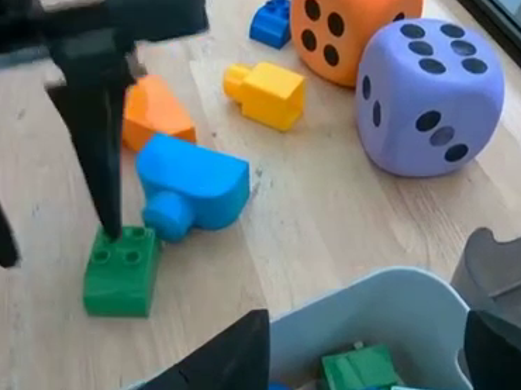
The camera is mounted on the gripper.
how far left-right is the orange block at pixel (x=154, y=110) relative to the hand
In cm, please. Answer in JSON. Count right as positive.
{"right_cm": -12.2}

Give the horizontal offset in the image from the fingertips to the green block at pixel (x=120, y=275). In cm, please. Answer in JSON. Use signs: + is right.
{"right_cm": -11.7}

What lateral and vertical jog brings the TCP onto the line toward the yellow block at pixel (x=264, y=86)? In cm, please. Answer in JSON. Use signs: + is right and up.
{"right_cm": -5.5, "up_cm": 5.3}

